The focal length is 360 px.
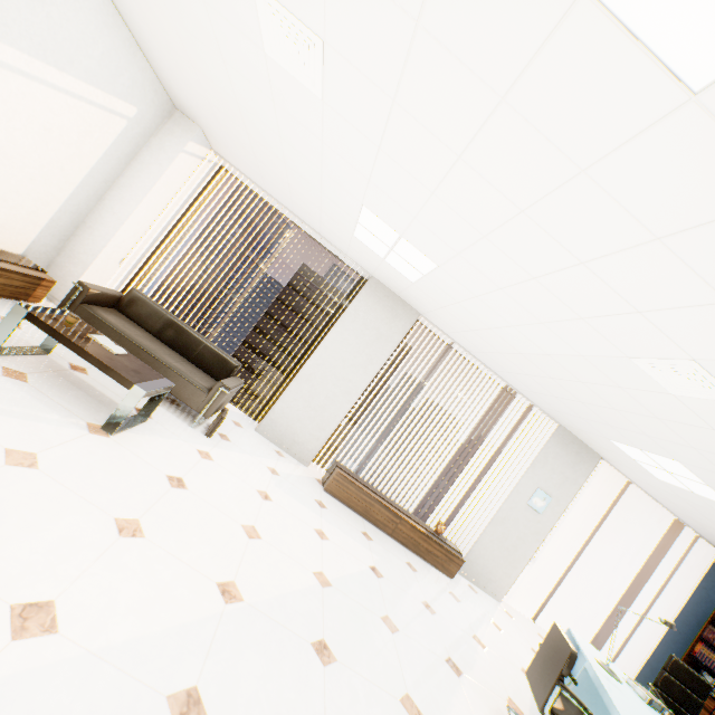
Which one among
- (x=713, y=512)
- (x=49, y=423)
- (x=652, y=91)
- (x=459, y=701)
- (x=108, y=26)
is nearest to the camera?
(x=652, y=91)

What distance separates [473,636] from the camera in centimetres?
413

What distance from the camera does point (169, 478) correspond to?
2.94 metres

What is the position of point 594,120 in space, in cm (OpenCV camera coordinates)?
(96, -96, 145)

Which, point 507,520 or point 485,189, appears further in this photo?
point 507,520

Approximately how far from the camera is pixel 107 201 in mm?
4691

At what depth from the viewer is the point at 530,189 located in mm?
1986

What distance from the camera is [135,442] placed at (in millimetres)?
3074

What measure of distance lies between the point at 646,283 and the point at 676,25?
1315 millimetres

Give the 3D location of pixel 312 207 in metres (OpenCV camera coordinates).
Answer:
(-0.59, -1.95, 4.64)

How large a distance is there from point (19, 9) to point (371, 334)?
4.66 m

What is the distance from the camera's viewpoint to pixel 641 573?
6341cm

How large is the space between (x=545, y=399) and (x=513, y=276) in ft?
10.3

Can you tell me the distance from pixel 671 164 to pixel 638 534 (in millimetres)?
92127

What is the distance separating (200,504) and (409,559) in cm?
330

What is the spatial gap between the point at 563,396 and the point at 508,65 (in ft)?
13.6

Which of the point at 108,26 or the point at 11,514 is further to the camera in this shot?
the point at 108,26

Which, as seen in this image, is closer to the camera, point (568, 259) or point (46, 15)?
point (568, 259)

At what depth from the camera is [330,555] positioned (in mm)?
3578

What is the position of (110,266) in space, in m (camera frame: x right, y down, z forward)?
(-3.49, -1.28, 5.04)

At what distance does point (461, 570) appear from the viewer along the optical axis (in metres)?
5.91

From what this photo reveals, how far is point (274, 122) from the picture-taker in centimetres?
328

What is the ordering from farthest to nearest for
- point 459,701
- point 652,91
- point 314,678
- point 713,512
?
point 713,512 → point 459,701 → point 314,678 → point 652,91
